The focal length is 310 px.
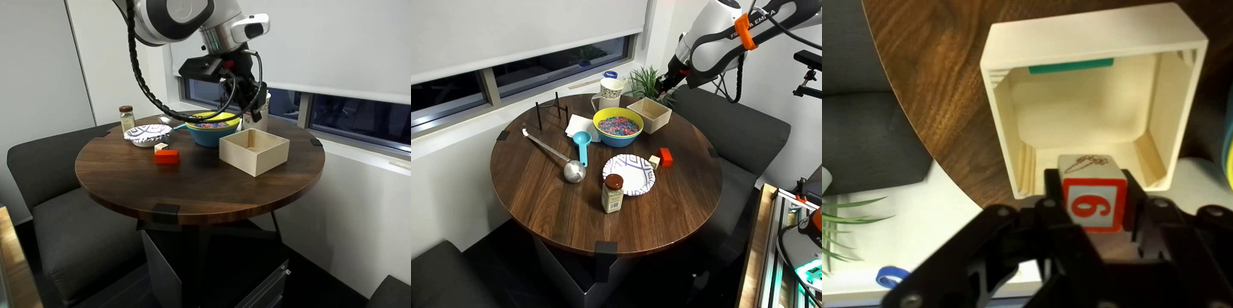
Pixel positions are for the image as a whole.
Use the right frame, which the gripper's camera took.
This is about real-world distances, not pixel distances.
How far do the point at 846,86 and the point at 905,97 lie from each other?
93.1 cm

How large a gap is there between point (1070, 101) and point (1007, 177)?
12.2 centimetres

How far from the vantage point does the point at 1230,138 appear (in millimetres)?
224

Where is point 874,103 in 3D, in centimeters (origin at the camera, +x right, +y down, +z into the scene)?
(-49.7, -16.5, 102.5)

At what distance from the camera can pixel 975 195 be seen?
15.02 inches

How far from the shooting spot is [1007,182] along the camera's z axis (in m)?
0.364

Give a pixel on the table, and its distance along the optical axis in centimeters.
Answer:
(944, 93), 28.1 centimeters

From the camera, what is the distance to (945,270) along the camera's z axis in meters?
0.089

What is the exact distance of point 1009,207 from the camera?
12.1cm

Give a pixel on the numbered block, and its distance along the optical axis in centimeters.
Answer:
[1093, 204], 14.8 centimeters

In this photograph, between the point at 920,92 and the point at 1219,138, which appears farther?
the point at 1219,138

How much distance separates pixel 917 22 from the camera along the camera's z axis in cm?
23.8

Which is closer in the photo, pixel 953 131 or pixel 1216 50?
pixel 1216 50

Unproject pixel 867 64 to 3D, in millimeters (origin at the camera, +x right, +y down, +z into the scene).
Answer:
(-504, -282, 991)

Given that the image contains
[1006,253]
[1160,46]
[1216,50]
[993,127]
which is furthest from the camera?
[993,127]

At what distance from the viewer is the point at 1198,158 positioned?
1.068ft

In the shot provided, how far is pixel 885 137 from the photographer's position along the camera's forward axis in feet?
3.327

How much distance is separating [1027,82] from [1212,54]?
0.489 ft

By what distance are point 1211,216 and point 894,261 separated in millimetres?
1081

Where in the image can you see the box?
[1082,107]
